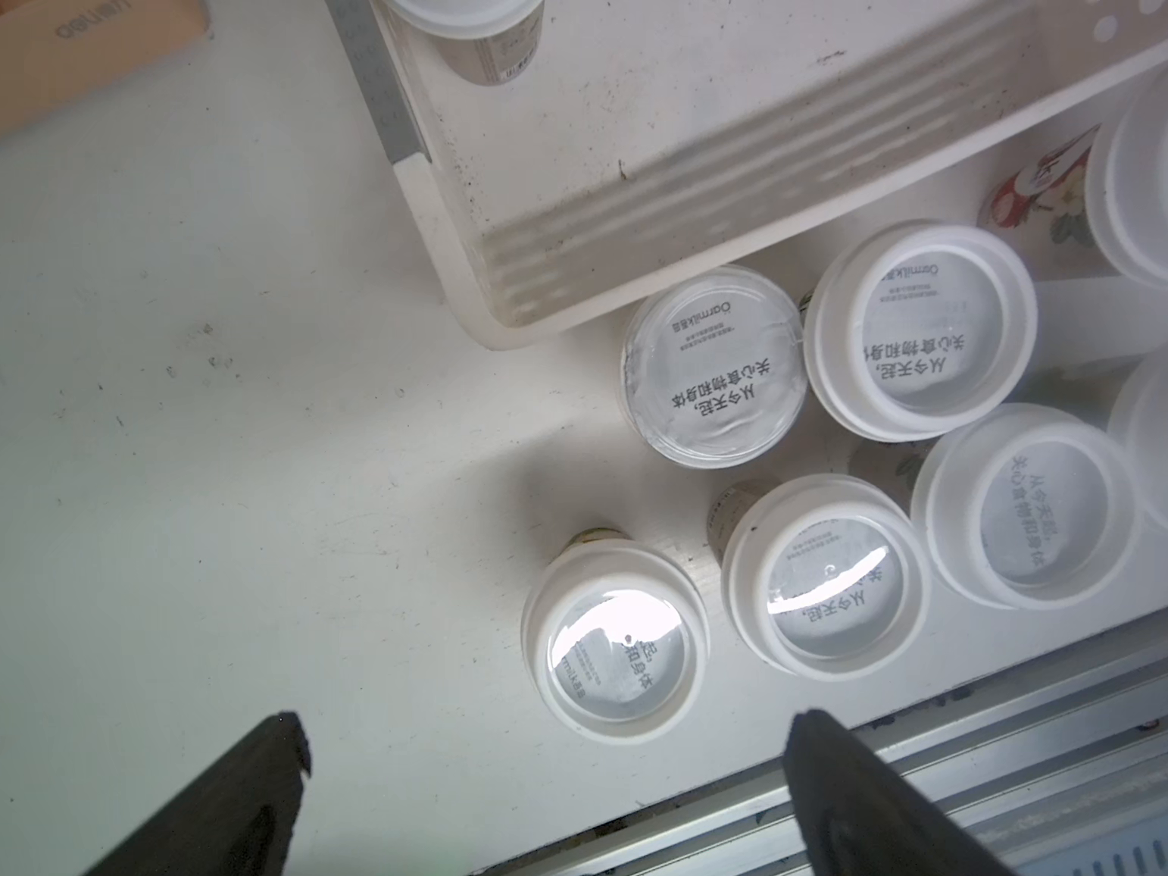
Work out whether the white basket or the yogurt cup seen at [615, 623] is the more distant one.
The white basket
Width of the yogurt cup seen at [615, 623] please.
7.0 cm
